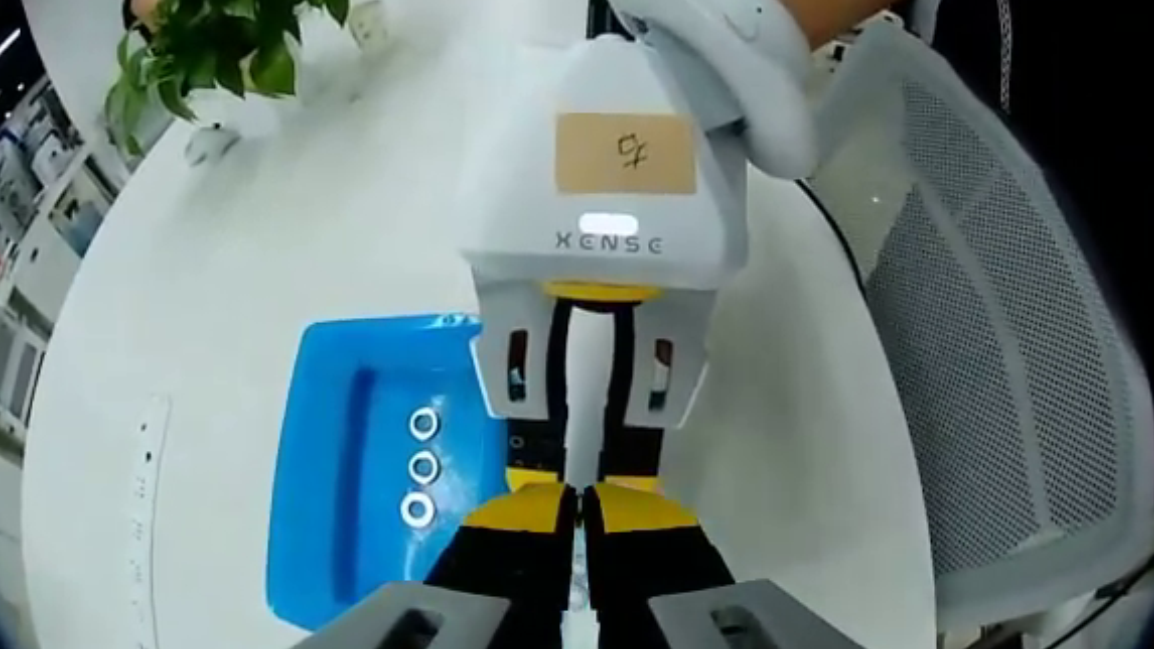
in the image, relative to the blue container at <341, 541>, is the tan label left or right? Answer: right
Quick one: in the image, is the tan label down or up from the blue container at <341, 541>? Answer: up
If the robot picked up the blue container at <341, 541> and set it down at the tan label, would the object move farther from the camera or closer to the camera? Answer: closer
